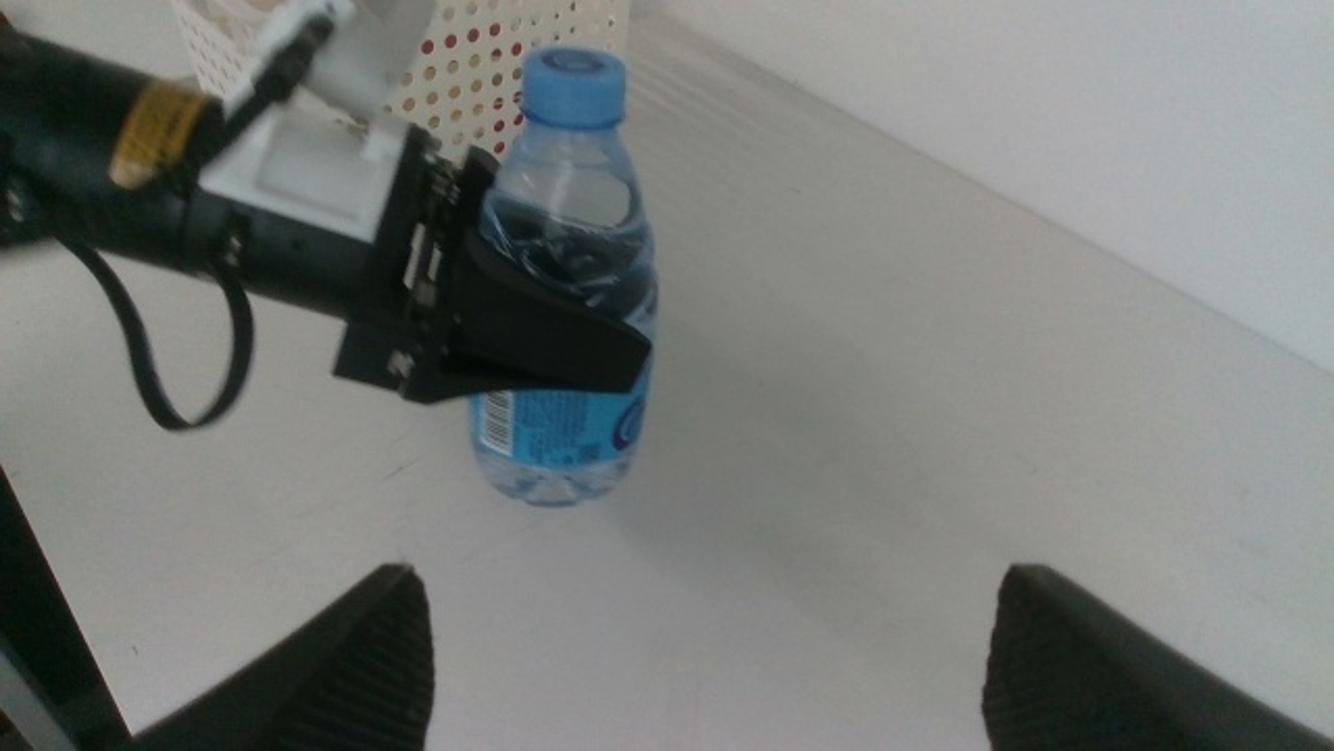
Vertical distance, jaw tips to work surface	24.4 centimetres.
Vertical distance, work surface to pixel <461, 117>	5.1 centimetres.
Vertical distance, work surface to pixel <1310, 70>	14.9 centimetres.
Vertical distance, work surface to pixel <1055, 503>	0.0 centimetres.
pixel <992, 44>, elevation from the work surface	9.3 centimetres.
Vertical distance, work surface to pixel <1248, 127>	10.8 centimetres.
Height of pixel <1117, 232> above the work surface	1.5 centimetres.
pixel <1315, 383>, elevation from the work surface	0.0 centimetres.
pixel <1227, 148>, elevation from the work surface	9.3 centimetres.
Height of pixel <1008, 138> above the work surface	4.0 centimetres.
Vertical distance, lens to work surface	34.8 centimetres.
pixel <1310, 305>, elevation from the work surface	3.0 centimetres.
